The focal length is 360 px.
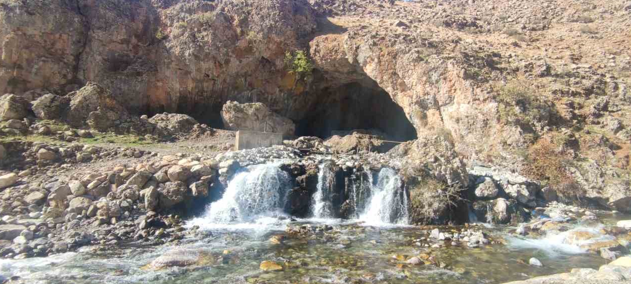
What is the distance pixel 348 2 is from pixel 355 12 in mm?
2132

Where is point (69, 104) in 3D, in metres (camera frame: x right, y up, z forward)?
(-11.68, 1.78, 17.15)

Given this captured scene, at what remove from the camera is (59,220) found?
9884 millimetres

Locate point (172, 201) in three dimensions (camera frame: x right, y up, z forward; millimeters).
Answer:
(-4371, -1820, 11014)

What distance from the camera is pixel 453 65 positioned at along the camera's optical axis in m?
16.9

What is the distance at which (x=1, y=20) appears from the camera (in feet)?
58.1

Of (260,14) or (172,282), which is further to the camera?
(260,14)

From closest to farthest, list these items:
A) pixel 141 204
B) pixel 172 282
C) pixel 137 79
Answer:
pixel 172 282
pixel 141 204
pixel 137 79

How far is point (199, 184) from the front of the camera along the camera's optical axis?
1154 centimetres

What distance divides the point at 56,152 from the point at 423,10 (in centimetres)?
2642

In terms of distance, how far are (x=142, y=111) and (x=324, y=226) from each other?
1543cm

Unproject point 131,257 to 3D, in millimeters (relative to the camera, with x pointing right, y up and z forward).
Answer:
(-4030, -2542, 7932)

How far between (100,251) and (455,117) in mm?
14757

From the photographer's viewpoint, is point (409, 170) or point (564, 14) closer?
point (409, 170)

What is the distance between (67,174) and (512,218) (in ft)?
48.5

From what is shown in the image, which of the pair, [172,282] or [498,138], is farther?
[498,138]

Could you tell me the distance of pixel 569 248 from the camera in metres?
8.74

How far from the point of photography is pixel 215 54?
21.1 meters

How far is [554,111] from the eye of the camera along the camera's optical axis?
15.3 metres

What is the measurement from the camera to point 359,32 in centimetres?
2074

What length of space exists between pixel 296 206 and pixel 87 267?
20.5ft

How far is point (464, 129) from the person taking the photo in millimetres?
16301

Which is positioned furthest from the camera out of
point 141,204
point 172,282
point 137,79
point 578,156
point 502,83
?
point 137,79
